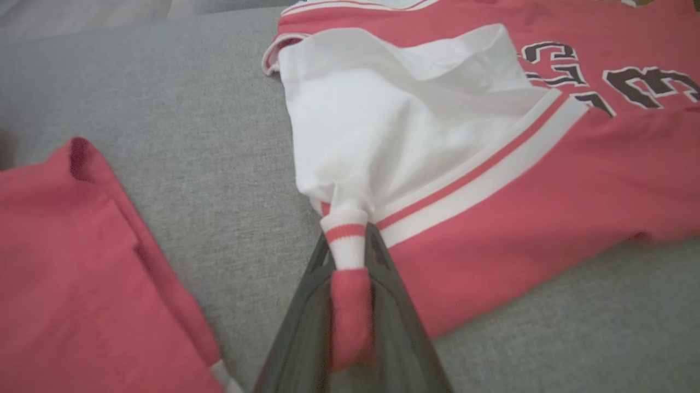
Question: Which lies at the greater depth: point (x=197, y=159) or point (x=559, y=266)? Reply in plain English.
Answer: Out of point (x=197, y=159) and point (x=559, y=266), the one further from the camera is point (x=197, y=159).

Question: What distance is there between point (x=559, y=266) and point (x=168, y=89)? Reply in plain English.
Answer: The distance of point (x=559, y=266) from point (x=168, y=89) is about 211 mm.

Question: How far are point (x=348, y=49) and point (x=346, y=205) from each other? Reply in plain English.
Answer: Point (x=346, y=205) lies at a distance from point (x=348, y=49) of about 78 mm.

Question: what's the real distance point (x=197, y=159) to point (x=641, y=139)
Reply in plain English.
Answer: Going straight from point (x=197, y=159) to point (x=641, y=139) covers 205 mm.

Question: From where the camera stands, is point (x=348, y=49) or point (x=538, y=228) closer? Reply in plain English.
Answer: Of point (x=348, y=49) and point (x=538, y=228), the shallower in depth is point (x=538, y=228).

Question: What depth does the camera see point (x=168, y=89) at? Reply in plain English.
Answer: The z-distance from the camera to point (x=168, y=89) is 150 mm.

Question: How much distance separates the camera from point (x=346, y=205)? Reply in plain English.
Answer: The scene depth at point (x=346, y=205) is 94 mm.

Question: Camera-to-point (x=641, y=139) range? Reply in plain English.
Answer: From the lens, point (x=641, y=139) is about 116 mm away.

